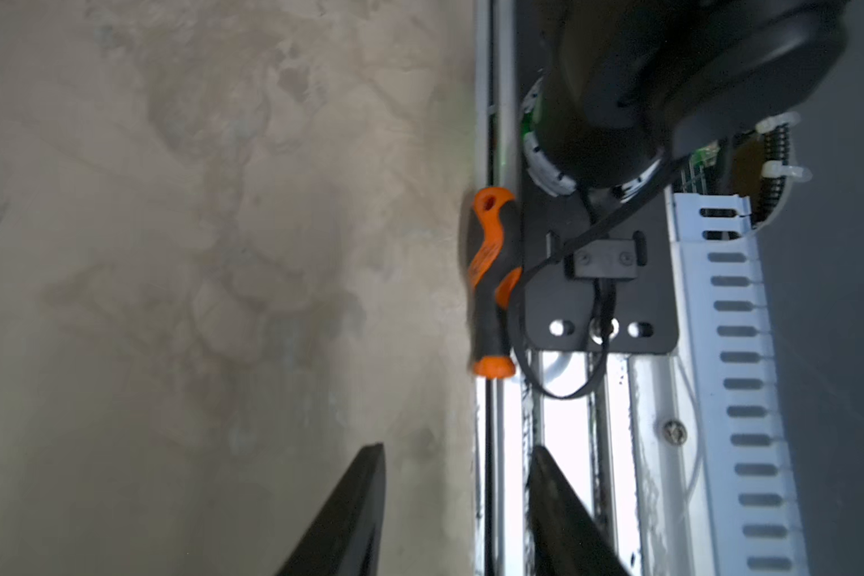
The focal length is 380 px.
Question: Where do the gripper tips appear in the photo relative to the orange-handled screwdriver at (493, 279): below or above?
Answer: below

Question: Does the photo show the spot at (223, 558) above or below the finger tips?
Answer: below

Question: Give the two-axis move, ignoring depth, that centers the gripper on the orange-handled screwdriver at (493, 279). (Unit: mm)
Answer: right: 20, then up: 0

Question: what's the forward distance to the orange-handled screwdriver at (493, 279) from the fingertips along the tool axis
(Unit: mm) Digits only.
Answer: 85

